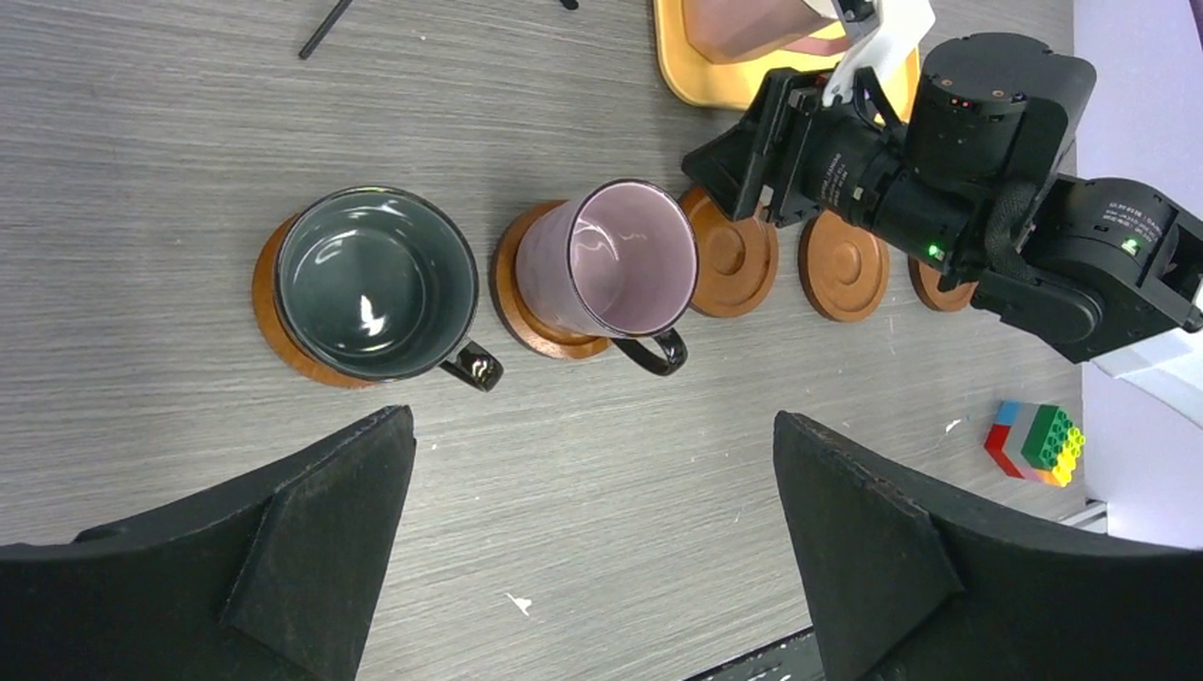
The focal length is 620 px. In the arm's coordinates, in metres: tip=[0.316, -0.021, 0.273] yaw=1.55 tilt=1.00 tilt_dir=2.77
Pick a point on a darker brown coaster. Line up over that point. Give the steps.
Darker brown coaster: pixel (558, 344)
Going straight down, the gripper lands at: (396, 387)
Error right in the picture: about 0.103 m
Error up in the picture: about 0.029 m
Picture right, in the arm's axes = (cos(yaw), sin(yaw)) = (cos(1.55), sin(1.55)) = (0.021, 1.000)
Picture up, in the arm's axes = (-sin(yaw), cos(yaw)) = (-1.000, 0.021)
Move = error right * picture right + error up * picture up = 0.103 * (0.021, 1.000) + 0.029 * (-1.000, 0.021) = (-0.027, 0.104) m
Goal = tip + move = (0.316, -0.021) + (-0.027, 0.104) = (0.289, 0.083) m
Distance to move = sqrt((-0.027)^2 + 0.104^2) = 0.107 m
Lined up already (within 0.02 m)? 0.107 >= 0.02, so no
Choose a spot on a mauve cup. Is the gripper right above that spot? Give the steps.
Mauve cup: pixel (607, 251)
Going straight down, the gripper lands at: (396, 387)
Error right in the picture: about 0.138 m
Error up in the picture: about 0.094 m
Picture right, in the arm's axes = (cos(yaw), sin(yaw)) = (cos(1.55), sin(1.55)) = (0.021, 1.000)
Picture up, in the arm's axes = (-sin(yaw), cos(yaw)) = (-1.000, 0.021)
Move = error right * picture right + error up * picture up = 0.138 * (0.021, 1.000) + 0.094 * (-1.000, 0.021) = (-0.091, 0.140) m
Goal = tip + move = (0.316, -0.021) + (-0.091, 0.140) = (0.225, 0.119) m
Distance to move = sqrt((-0.091)^2 + 0.140^2) = 0.167 m
Lined up (within 0.02 m)? 0.167 >= 0.02, so no
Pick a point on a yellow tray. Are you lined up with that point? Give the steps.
Yellow tray: pixel (708, 84)
Going straight down, the gripper lands at: (396, 387)
Error right in the picture: about 0.231 m
Error up in the picture: about 0.238 m
Picture right, in the arm's axes = (cos(yaw), sin(yaw)) = (cos(1.55), sin(1.55)) = (0.021, 1.000)
Picture up, in the arm's axes = (-sin(yaw), cos(yaw)) = (-1.000, 0.021)
Move = error right * picture right + error up * picture up = 0.231 * (0.021, 1.000) + 0.238 * (-1.000, 0.021) = (-0.233, 0.236) m
Goal = tip + move = (0.316, -0.021) + (-0.233, 0.236) = (0.083, 0.215) m
Distance to move = sqrt((-0.233)^2 + 0.236^2) = 0.332 m
Lined up (within 0.02 m)? 0.332 >= 0.02, so no
